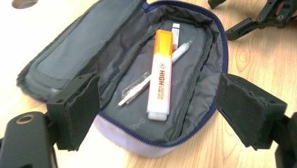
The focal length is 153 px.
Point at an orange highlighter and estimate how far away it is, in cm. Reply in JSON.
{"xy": [160, 74], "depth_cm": 18.6}
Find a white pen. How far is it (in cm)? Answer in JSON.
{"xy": [180, 51], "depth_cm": 22.1}
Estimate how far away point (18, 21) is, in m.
0.267
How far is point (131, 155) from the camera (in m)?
0.167
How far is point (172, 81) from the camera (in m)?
0.203
